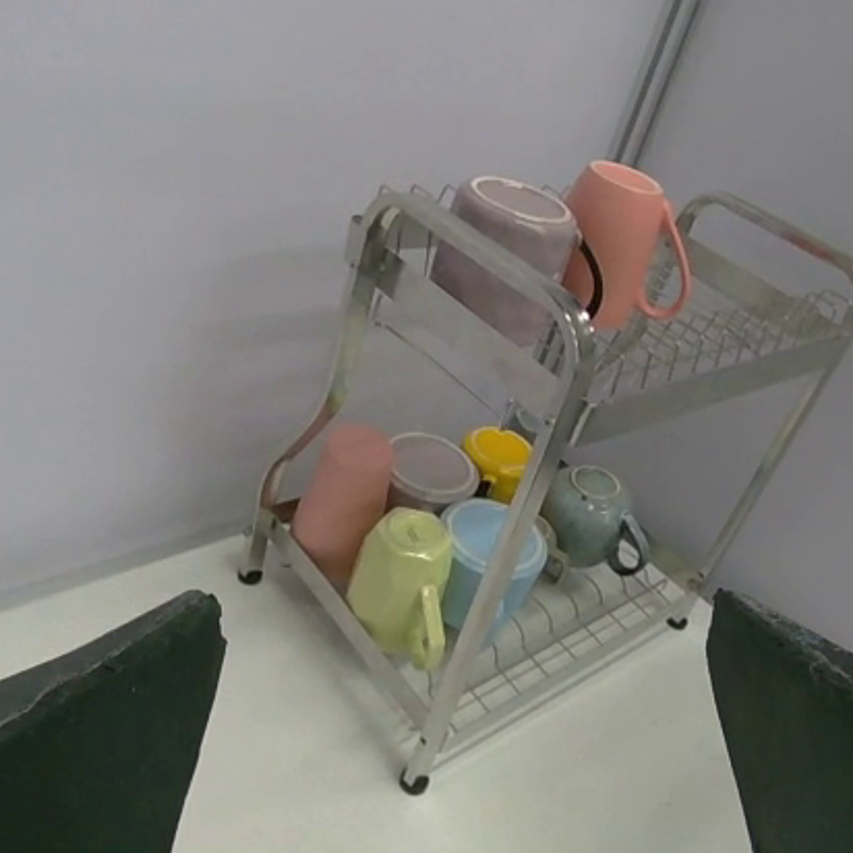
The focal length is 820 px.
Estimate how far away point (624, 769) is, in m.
0.73
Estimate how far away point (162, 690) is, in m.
0.12
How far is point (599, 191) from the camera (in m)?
0.57
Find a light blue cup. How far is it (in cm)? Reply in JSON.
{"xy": [477, 518], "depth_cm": 73.7}
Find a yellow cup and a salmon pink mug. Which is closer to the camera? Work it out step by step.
Yellow cup: pixel (499, 454), depth ~ 82.6 cm
Salmon pink mug: pixel (620, 206), depth ~ 56.6 cm
Comparison: 56.6 < 82.6
Closer to the camera: salmon pink mug
